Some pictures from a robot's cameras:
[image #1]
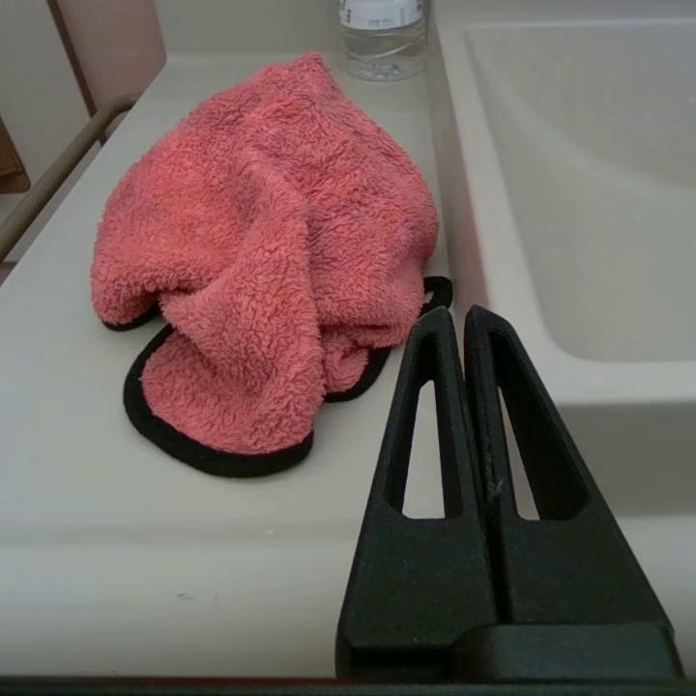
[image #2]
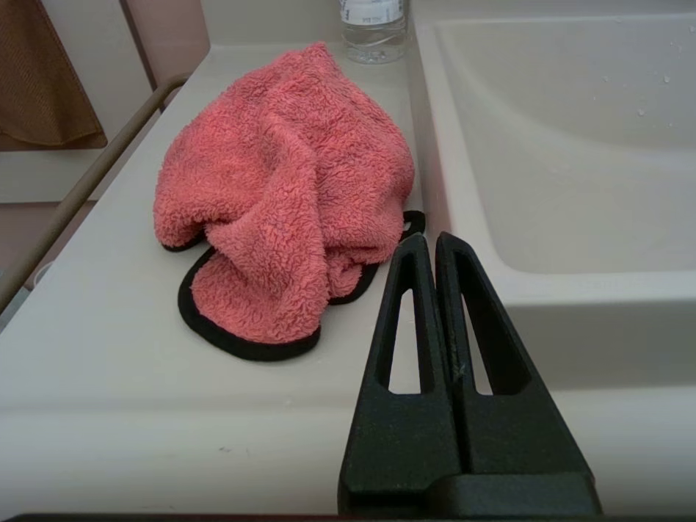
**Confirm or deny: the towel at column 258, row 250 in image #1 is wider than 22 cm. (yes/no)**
No.

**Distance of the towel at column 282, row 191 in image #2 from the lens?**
The scene depth at the towel at column 282, row 191 in image #2 is 21.2 cm.

